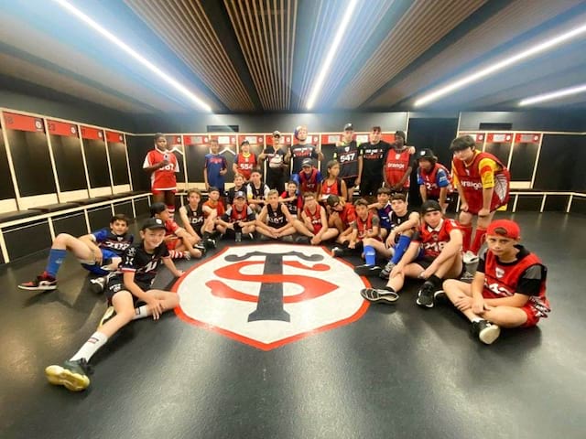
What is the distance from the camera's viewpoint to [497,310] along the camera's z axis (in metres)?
1.68

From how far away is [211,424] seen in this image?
1.10 m

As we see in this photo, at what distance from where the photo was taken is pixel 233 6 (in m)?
2.49

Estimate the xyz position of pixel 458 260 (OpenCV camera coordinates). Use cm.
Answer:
(148, 36, 227)

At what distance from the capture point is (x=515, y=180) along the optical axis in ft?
22.4

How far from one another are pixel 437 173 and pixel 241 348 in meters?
3.44

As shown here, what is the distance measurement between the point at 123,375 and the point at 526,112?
971 cm

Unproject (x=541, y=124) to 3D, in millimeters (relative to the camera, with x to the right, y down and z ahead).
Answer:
(6665, -2541, 6816)

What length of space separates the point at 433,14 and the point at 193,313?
3.68 metres

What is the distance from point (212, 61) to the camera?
375 cm

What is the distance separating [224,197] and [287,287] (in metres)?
2.99

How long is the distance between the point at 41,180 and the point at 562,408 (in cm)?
622

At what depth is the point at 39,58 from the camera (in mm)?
3412

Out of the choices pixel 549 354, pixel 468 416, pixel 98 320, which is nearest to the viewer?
pixel 468 416

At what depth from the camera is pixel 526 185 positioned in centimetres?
688

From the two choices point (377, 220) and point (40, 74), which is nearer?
point (377, 220)

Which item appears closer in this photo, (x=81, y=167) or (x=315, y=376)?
(x=315, y=376)

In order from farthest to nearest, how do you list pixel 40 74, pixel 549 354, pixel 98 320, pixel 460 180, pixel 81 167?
1. pixel 81 167
2. pixel 40 74
3. pixel 460 180
4. pixel 98 320
5. pixel 549 354

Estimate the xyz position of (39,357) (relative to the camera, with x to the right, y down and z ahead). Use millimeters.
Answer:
(-1524, 829, 1530)

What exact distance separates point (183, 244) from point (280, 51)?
2.90 metres

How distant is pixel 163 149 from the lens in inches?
161

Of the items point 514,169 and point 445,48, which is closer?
point 445,48

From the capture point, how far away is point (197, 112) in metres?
7.11
